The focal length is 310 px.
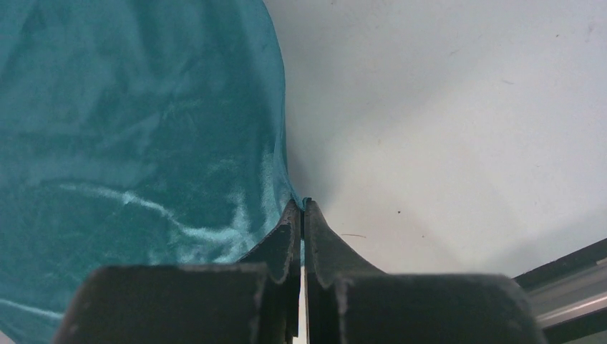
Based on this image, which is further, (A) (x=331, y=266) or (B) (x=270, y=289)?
(A) (x=331, y=266)

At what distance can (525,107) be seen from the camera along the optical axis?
0.491ft

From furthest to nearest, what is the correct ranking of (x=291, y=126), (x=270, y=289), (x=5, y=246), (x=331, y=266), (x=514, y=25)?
(x=5, y=246)
(x=291, y=126)
(x=514, y=25)
(x=331, y=266)
(x=270, y=289)

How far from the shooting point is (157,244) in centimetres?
24.7

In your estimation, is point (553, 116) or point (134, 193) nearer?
point (553, 116)

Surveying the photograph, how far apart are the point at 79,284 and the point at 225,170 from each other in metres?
0.211

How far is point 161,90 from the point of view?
19.2cm

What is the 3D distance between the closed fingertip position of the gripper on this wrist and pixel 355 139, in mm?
53

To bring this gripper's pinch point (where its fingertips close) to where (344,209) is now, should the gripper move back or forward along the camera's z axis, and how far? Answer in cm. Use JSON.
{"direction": "forward", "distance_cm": 4.4}

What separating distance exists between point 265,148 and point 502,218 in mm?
143

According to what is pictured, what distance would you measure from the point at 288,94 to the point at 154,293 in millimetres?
154

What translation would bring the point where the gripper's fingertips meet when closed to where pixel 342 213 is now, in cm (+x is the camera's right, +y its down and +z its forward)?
(2.4, 0.9, 4.5)

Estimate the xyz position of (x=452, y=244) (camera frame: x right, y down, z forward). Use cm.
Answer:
(8.9, 4.4, 18.6)

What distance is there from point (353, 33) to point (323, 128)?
0.052 m

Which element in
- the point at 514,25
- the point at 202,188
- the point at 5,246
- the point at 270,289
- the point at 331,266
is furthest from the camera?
the point at 5,246

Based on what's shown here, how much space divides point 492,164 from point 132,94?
21.9 centimetres

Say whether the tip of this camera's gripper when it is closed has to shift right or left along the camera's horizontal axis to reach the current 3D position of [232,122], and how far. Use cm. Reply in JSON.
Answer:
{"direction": "left", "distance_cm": 4.3}

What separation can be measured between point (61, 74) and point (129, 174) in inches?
3.08

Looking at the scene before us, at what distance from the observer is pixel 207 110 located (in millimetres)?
191

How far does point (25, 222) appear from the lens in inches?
10.61

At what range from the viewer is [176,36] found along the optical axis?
175 mm

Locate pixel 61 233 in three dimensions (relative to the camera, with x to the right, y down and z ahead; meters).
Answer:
(-0.213, 0.054, 0.266)

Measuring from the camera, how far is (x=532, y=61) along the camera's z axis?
14.2cm

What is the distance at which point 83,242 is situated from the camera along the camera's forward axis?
265 millimetres

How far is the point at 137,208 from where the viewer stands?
0.235 meters

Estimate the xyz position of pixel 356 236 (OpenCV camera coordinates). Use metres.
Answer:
(0.033, 0.041, 0.198)
